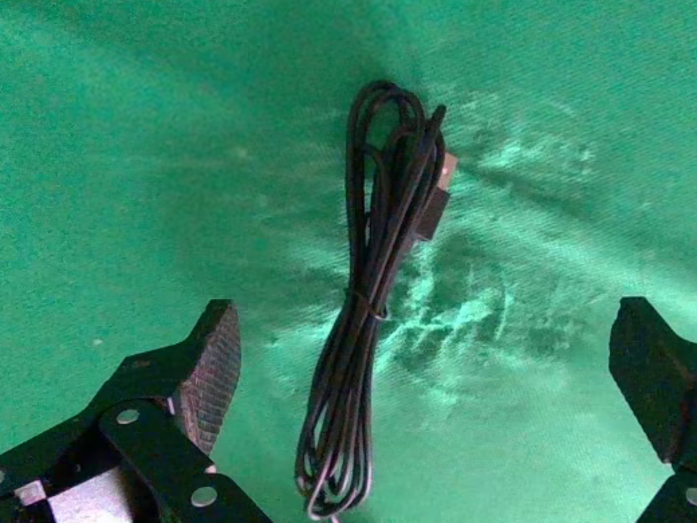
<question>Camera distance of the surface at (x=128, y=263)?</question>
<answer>0.187m</answer>
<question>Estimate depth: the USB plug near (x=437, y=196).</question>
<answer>0.183m</answer>
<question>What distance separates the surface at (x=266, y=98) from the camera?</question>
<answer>0.179m</answer>
